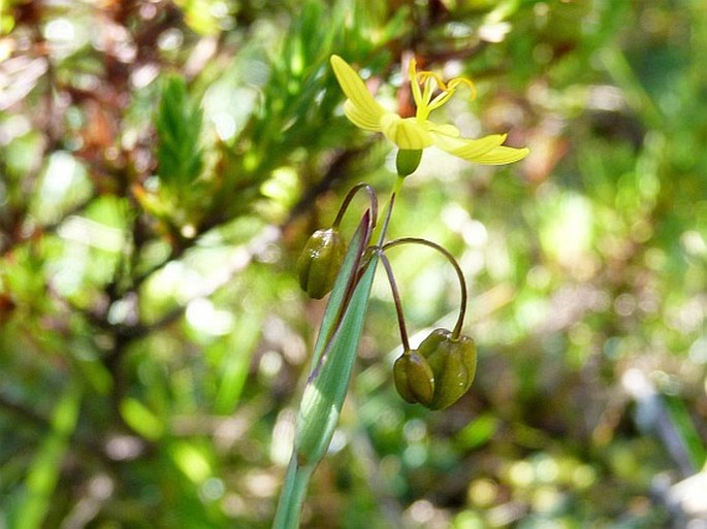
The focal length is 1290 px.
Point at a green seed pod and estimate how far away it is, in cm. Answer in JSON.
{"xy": [449, 366], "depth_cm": 11.7}
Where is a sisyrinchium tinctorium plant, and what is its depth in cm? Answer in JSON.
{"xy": [356, 277], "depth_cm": 11.0}
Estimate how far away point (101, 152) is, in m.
0.157
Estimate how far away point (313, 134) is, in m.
0.143
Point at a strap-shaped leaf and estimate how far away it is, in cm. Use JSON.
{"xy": [334, 352], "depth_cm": 10.7}
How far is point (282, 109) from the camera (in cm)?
14.0
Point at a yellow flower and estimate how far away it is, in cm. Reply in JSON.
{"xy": [420, 123], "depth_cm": 11.1}
